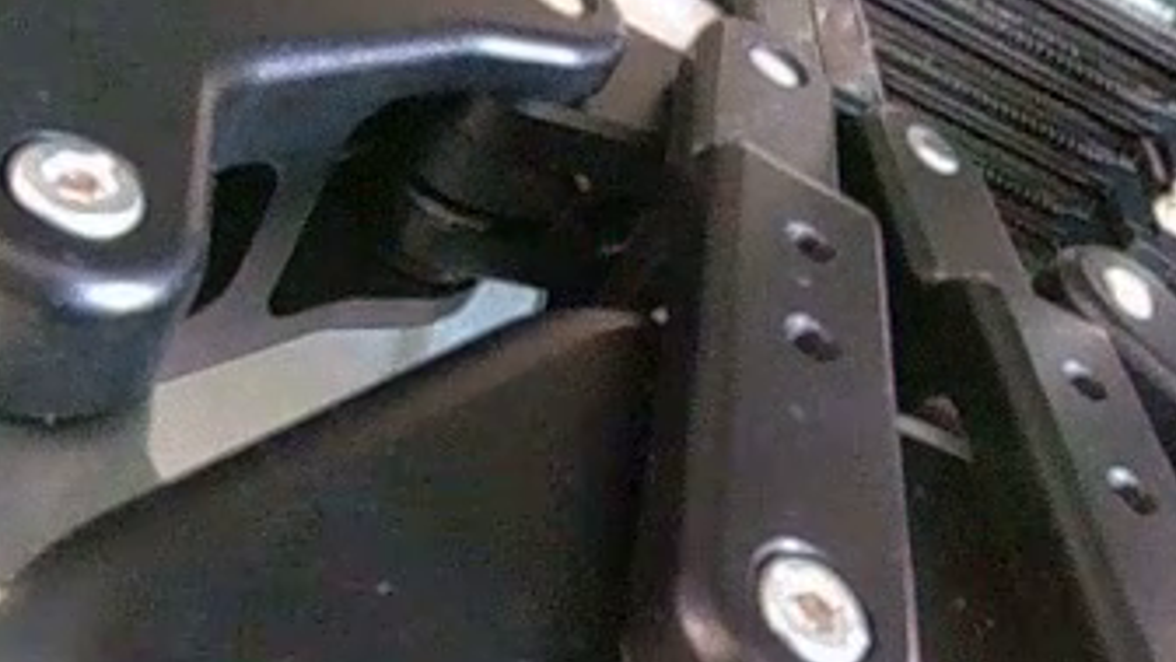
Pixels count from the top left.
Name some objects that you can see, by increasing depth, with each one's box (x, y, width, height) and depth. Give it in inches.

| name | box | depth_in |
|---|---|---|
| black memory slot | [868, 7, 259, 179] | 7.7 |
| black memory slot | [882, 46, 245, 157] | 7.7 |
| black memory slot | [882, 53, 224, 164] | 7.9 |
| black memory slot | [886, 67, 224, 182] | 8.1 |

